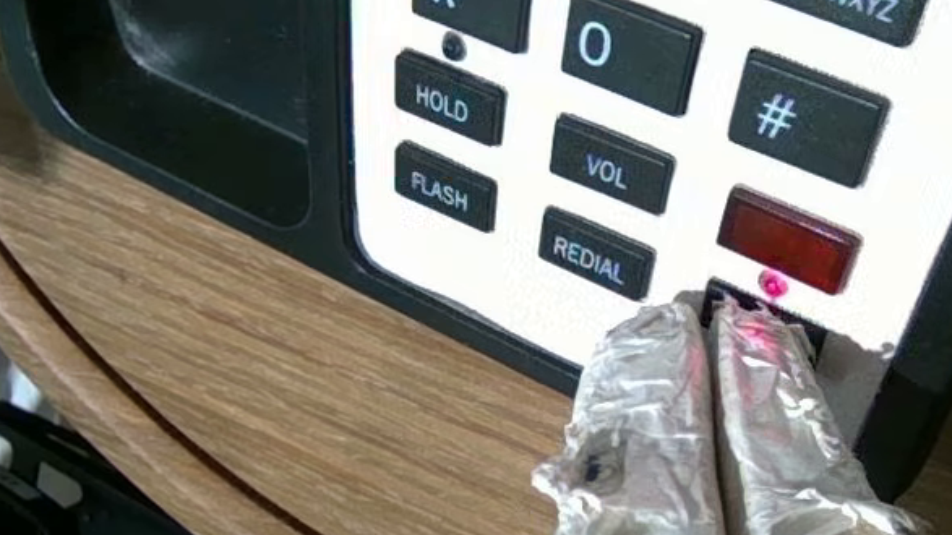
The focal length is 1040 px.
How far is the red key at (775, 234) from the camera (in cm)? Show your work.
True size ≈ 1.4 cm
Edges: (724, 213), (852, 268)
Size in the image = √((852 - 724)² + (268 - 213)²) = 139 px
Depth = focal length × true size / size in the image = 1040 × 1.4 / 139 = 10.5 cm
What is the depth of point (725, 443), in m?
0.10
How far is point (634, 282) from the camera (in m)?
0.12
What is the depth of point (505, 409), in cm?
18.3
